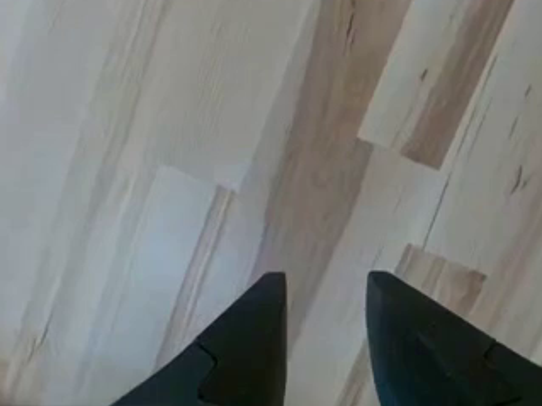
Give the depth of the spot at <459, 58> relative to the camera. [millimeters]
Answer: 262 millimeters
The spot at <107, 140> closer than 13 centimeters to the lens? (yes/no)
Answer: no
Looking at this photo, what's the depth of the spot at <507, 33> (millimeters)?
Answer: 258 millimeters
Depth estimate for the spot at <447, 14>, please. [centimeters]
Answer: 26.0 centimeters
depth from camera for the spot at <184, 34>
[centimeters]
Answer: 27.6 centimeters
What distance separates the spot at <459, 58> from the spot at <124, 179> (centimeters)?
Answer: 17.9 centimeters
